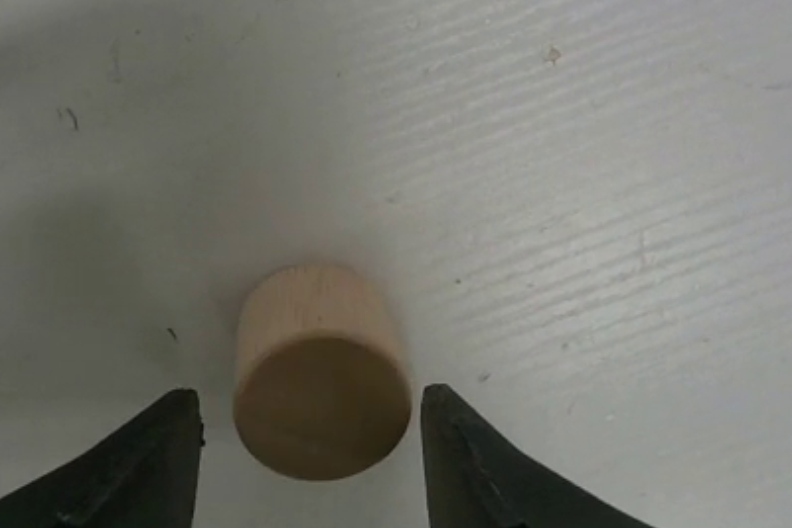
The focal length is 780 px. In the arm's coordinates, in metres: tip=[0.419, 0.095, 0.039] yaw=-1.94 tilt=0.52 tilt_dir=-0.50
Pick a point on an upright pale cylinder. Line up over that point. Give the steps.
Upright pale cylinder: pixel (320, 370)
Where the gripper would land: (310, 403)
Gap right in the picture ≈ 0.001 m
Gap up in the picture ≈ 0.017 m
Picture right, in the arm's axes = (cos(yaw), sin(yaw)) = (cos(-1.94), sin(-1.94)) = (-0.361, -0.933)
Picture up, in the arm's axes = (-sin(yaw), cos(yaw)) = (0.933, -0.361)
Move = gap right · picture right + gap up · picture up = 0.001 · (-0.361, -0.933) + 0.017 · (0.933, -0.361) = (0.016, -0.007) m
Goal = tip + move = (0.419, 0.095) + (0.016, -0.007) = (0.435, 0.088) m
Length of the move = √(0.016² + (-0.007)²) = 0.017 m
Lined up before the move (within 0.02 m)? 0.017 < 0.02, so yes
